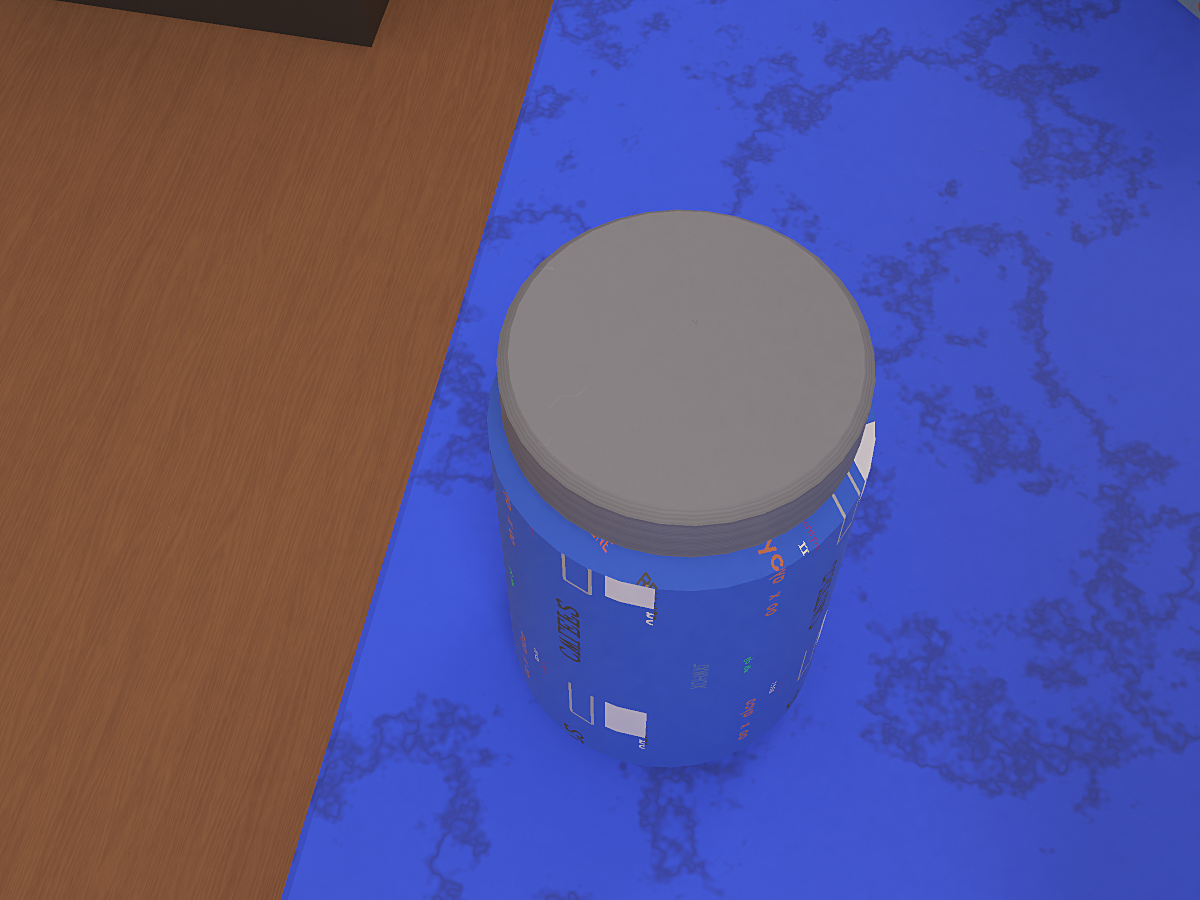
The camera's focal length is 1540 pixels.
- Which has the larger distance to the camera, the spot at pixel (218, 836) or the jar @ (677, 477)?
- the spot at pixel (218, 836)
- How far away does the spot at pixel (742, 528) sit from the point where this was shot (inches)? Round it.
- 10 inches
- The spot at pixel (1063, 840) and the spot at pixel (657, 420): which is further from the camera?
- the spot at pixel (1063, 840)
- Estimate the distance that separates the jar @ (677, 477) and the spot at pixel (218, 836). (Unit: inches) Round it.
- 45 inches
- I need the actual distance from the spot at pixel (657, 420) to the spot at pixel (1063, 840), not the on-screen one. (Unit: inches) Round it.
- 6 inches
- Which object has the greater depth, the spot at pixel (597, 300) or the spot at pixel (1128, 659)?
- the spot at pixel (1128, 659)
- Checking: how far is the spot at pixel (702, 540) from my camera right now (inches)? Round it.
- 10 inches
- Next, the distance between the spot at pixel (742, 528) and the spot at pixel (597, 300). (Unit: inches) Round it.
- 2 inches
